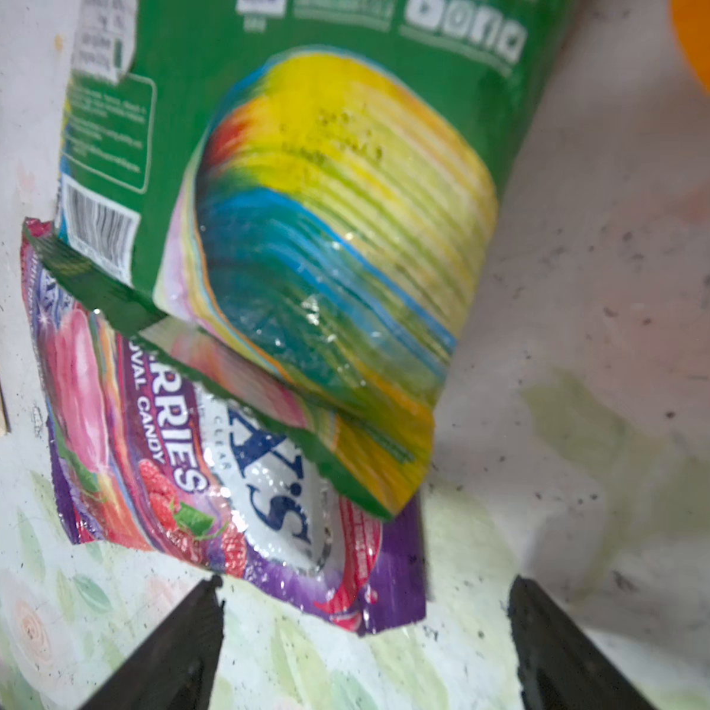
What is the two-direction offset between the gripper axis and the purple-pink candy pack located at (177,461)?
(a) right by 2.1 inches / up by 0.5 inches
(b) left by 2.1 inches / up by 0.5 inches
(b) left by 2.1 inches / up by 0.5 inches
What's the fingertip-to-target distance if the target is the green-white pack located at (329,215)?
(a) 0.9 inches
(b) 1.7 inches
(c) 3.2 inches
(c) 3.2 inches
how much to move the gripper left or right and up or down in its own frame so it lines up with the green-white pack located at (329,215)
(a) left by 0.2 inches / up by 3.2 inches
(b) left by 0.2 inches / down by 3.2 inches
(a) left by 0.2 inches / up by 3.2 inches
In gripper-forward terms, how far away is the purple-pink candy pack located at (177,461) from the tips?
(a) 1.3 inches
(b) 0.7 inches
(a) 1.3 inches
